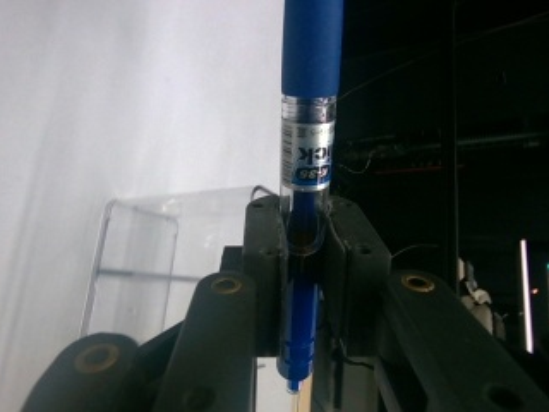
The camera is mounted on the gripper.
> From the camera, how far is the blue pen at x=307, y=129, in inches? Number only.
3.3
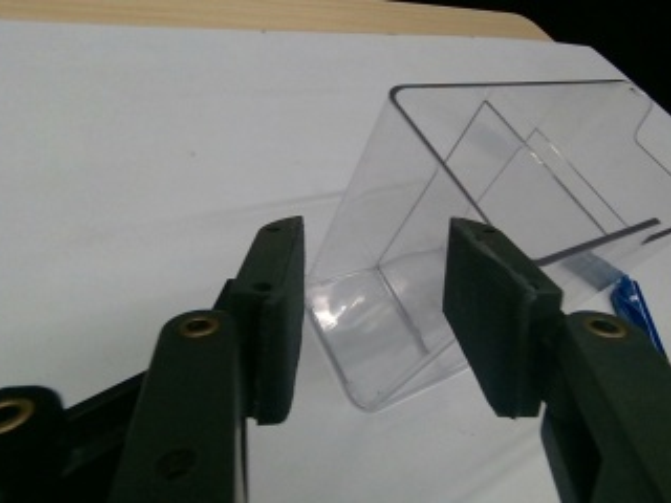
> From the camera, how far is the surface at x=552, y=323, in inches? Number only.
3.0
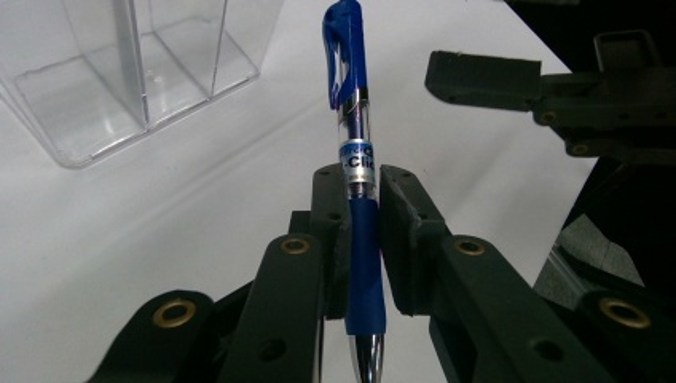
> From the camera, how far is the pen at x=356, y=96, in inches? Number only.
4.5
